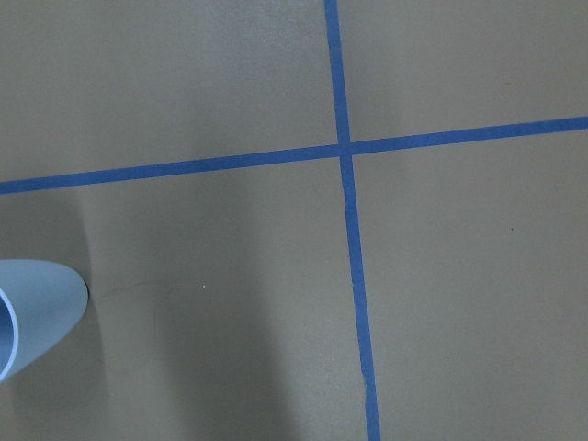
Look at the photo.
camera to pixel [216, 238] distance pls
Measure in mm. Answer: 346 mm.
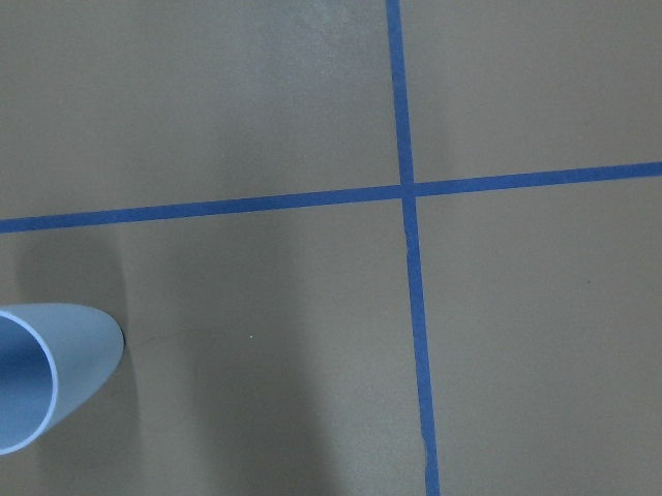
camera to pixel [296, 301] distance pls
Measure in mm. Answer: 357 mm.
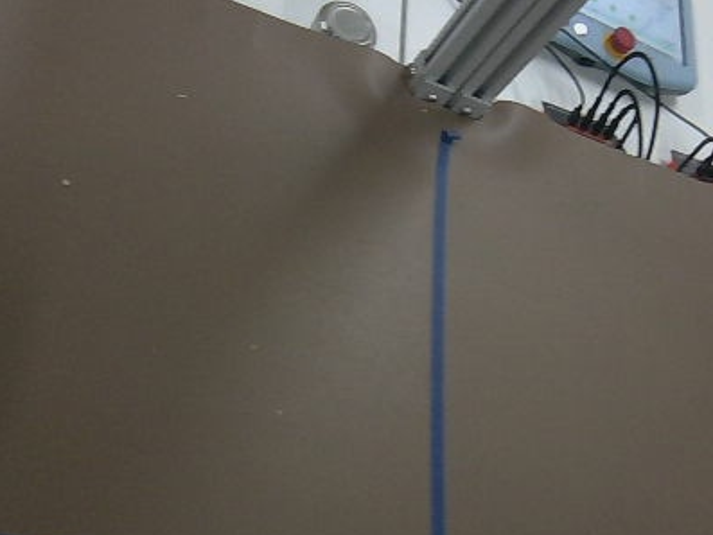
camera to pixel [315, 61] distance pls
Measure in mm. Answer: 645 mm.
